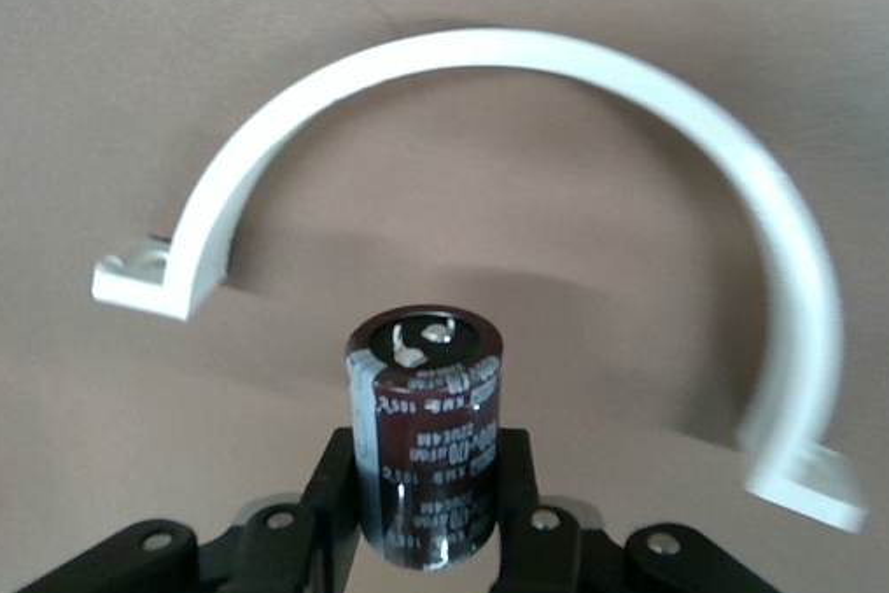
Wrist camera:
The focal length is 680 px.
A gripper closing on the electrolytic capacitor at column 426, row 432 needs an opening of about 3 cm.
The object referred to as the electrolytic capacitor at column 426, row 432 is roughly 5 cm long.
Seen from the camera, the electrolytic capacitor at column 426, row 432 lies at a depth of 12 cm.
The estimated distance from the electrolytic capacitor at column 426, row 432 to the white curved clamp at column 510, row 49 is 8 cm.
